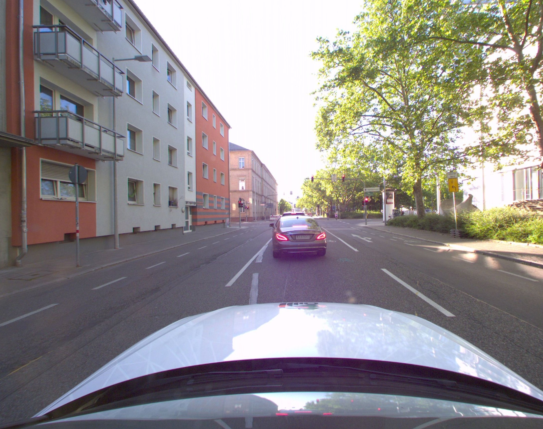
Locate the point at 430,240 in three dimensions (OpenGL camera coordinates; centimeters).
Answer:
(828, -133, -1176)

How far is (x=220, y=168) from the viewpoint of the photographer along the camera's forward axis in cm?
2719

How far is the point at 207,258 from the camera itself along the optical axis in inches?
369

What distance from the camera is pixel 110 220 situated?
1175 centimetres

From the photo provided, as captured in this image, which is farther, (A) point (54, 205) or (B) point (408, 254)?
(A) point (54, 205)

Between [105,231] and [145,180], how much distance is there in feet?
12.6

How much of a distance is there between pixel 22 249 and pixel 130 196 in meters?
5.52

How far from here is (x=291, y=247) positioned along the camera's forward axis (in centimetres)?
754

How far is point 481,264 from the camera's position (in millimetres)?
6380

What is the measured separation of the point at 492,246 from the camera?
28.7 ft

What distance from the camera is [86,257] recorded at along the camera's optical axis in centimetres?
983

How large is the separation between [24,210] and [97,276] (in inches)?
139

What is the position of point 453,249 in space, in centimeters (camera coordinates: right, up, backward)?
(748, -139, -918)

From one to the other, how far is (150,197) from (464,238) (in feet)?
56.2

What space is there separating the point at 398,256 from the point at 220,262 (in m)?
5.95

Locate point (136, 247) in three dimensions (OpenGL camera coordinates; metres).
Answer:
(-6.42, -1.54, -12.44)

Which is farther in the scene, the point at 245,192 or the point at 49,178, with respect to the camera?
the point at 245,192

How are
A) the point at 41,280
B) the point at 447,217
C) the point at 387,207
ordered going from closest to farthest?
the point at 41,280 → the point at 447,217 → the point at 387,207

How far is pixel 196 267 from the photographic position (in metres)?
7.66

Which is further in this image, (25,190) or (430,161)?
(430,161)

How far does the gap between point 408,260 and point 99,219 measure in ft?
40.4

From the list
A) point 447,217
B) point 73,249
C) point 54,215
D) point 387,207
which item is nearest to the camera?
point 54,215

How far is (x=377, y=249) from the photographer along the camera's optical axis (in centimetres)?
940
